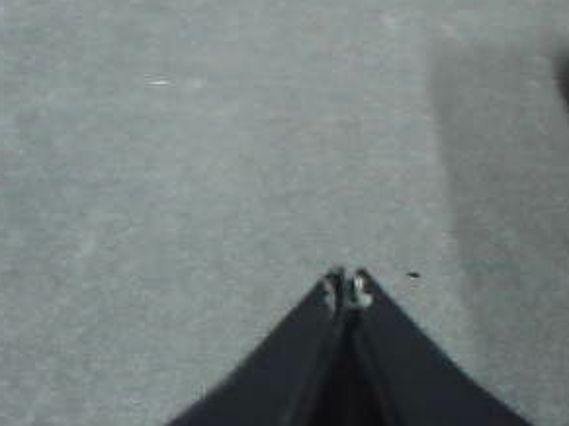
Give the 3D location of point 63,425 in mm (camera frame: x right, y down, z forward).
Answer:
(-61, 59, 262)

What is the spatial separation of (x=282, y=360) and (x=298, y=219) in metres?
0.23

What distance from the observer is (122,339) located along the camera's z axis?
0.28 metres

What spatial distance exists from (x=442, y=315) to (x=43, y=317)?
0.417 feet

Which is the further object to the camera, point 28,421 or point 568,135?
point 568,135

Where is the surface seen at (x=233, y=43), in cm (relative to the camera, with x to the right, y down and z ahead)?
(-2.5, -8.2, 42.9)

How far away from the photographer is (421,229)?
321 mm

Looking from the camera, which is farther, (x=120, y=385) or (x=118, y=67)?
(x=118, y=67)

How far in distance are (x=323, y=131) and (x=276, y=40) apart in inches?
3.27

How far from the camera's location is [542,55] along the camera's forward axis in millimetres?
417

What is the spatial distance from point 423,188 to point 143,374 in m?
0.13

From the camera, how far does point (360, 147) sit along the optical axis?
0.36 meters

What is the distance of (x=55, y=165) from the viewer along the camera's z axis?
35.5 centimetres

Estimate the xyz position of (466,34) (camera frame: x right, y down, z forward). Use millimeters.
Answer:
(91, -90, 436)

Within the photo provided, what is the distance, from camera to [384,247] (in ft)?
1.03

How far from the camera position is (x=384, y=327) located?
0.11 metres

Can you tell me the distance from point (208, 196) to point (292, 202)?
0.03 metres

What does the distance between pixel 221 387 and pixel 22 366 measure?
196 millimetres

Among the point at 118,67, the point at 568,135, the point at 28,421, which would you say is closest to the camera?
the point at 28,421

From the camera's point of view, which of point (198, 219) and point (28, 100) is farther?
point (28, 100)

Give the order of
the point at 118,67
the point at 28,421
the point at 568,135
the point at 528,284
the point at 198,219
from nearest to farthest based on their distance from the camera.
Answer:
1. the point at 28,421
2. the point at 528,284
3. the point at 198,219
4. the point at 568,135
5. the point at 118,67

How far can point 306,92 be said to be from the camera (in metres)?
0.40

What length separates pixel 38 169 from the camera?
1.158ft
